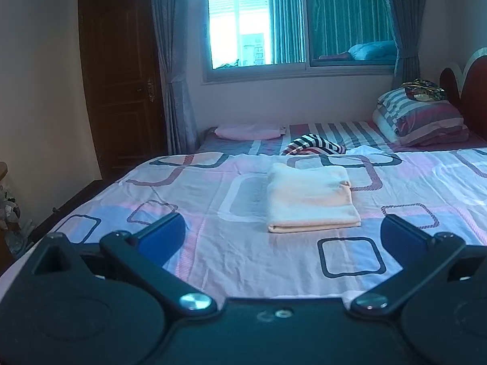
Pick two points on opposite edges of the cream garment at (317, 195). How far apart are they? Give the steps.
Real span ≈ 18.7 cm
Opposite edges: (266, 199), (351, 194)
Span in pixels = √((351 - 266)² + (199 - 194)²) = 85 px
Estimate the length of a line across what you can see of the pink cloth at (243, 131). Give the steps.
Real span ≈ 52.4 cm
Opposite edges: (214, 132), (285, 131)
Span in pixels = √((285 - 214)² + (132 - 131)²) = 71 px
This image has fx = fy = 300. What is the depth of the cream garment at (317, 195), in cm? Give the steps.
Distance from the camera = focal length × real span / span in pixels = 300 × 18.7 / 85 = 66.0 cm
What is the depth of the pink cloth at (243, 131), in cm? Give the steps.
Distance from the camera = focal length × real span / span in pixels = 300 × 52.4 / 71 = 221.4 cm
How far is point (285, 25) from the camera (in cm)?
236.9
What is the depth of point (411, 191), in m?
0.689
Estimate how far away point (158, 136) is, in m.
2.456
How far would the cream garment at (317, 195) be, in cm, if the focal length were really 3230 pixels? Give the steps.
Distance from the camera = focal length × real span / span in pixels = 3230 × 18.7 / 85 = 710.6 cm
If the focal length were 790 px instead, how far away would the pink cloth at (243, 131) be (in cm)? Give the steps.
Distance from the camera = focal length × real span / span in pixels = 790 × 52.4 / 71 = 583.0 cm
